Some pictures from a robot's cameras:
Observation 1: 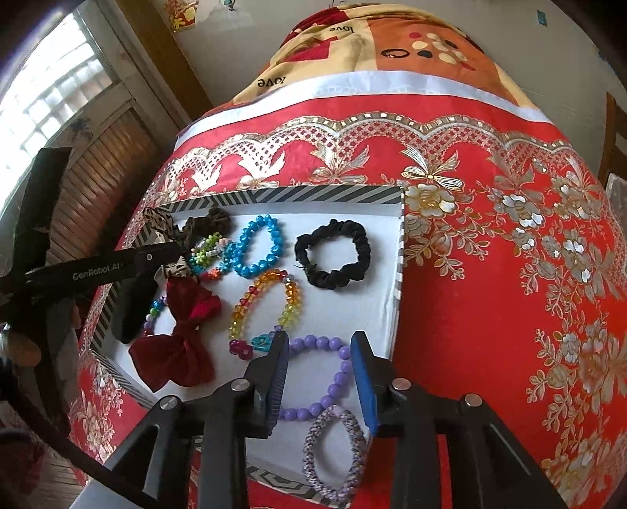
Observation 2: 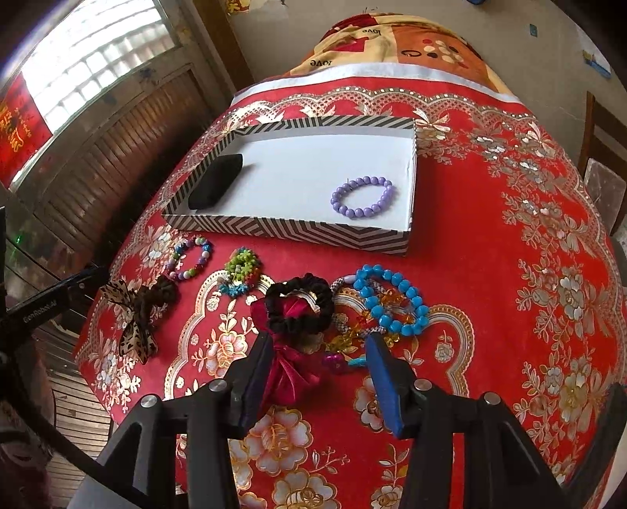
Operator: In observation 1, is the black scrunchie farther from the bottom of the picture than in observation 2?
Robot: yes
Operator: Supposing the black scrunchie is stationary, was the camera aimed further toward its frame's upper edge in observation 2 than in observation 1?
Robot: yes
